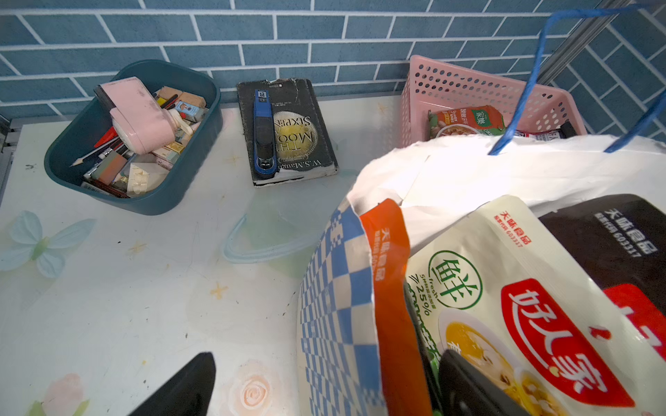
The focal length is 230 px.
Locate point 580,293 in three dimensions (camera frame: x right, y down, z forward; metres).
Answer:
(0.152, 0.040, 0.139)

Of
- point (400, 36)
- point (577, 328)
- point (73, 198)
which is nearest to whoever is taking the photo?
point (577, 328)

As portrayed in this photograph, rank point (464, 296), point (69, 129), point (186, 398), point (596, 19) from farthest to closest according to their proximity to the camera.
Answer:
point (596, 19), point (69, 129), point (464, 296), point (186, 398)

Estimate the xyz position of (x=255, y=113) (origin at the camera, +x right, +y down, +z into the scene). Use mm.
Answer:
(-116, -164, 378)

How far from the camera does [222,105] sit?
18.15 inches

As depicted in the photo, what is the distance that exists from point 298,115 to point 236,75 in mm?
136

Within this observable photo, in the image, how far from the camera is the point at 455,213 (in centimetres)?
18.0

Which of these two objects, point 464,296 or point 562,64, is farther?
point 562,64

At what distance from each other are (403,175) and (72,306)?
0.423 m

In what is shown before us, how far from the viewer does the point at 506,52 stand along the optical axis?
534 millimetres

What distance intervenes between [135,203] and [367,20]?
0.460m

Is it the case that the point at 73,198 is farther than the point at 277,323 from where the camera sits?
Yes

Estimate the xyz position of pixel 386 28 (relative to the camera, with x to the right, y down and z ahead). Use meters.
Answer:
(0.112, -0.334, 0.431)

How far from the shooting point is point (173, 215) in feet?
1.173

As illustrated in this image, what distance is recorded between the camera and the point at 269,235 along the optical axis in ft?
1.194

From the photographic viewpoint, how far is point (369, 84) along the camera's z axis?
0.522 meters

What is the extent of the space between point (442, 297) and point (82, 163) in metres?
0.492

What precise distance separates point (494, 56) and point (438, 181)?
0.601 meters

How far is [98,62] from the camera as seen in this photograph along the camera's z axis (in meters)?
0.373

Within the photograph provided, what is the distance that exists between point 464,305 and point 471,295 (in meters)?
0.010

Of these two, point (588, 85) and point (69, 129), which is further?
point (588, 85)

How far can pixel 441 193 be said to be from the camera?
0.159 m

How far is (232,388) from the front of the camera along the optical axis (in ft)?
0.937
